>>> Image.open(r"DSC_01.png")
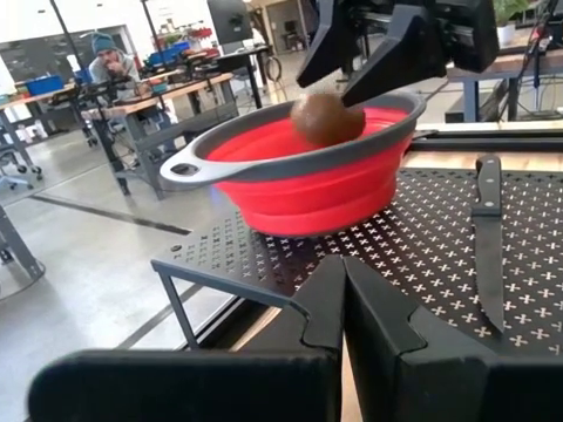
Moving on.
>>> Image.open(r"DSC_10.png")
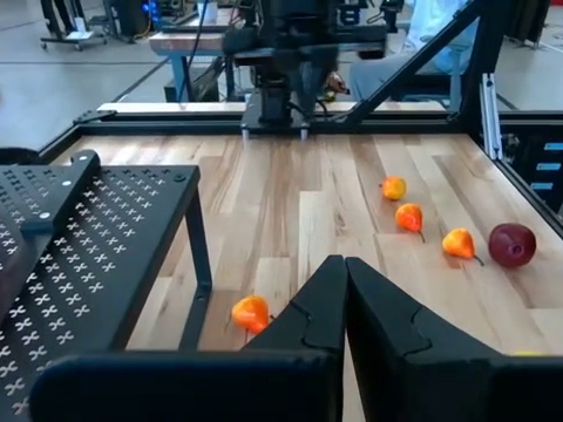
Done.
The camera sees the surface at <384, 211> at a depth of 0.49 m.
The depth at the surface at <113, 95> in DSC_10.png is 3.52 m.
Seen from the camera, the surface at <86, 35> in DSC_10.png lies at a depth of 4.84 m.
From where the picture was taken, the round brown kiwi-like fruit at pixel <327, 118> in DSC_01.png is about 0.29 m away.
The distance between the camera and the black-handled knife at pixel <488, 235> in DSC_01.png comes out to 0.25 m.
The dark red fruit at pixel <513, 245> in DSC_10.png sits 0.37 m from the camera.
